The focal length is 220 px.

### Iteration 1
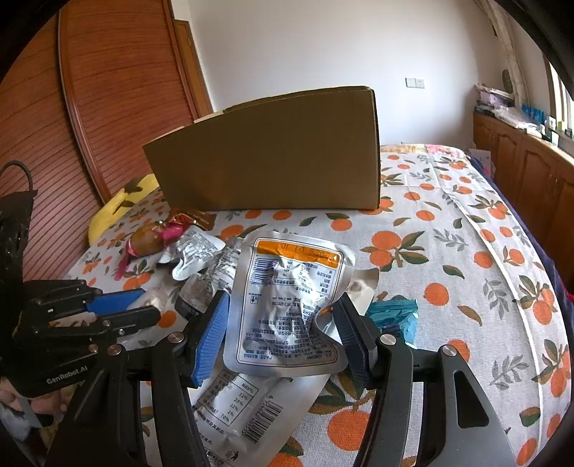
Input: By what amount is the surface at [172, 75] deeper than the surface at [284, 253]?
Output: around 715 millimetres
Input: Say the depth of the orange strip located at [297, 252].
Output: around 123 millimetres

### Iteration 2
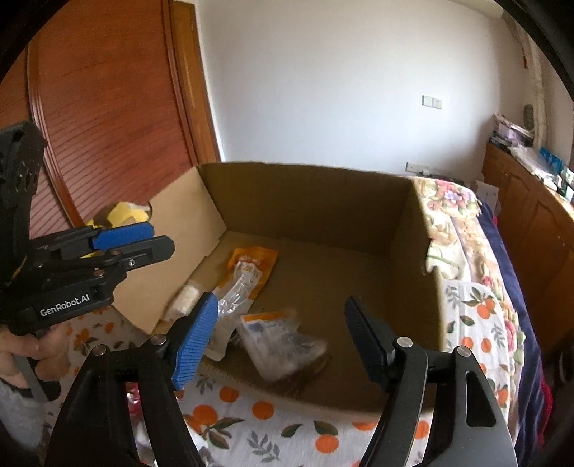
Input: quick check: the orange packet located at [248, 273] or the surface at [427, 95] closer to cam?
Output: the orange packet located at [248, 273]
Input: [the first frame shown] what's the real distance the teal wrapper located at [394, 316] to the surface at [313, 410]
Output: around 73 millimetres
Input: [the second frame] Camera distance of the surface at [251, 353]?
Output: around 186 millimetres
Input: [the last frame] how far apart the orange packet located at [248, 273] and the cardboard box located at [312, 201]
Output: around 123 millimetres
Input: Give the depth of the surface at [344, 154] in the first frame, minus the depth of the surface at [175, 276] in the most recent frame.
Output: -87 millimetres
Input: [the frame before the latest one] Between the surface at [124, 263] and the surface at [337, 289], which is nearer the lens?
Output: the surface at [337, 289]
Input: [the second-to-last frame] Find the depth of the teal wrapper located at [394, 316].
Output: around 116 millimetres
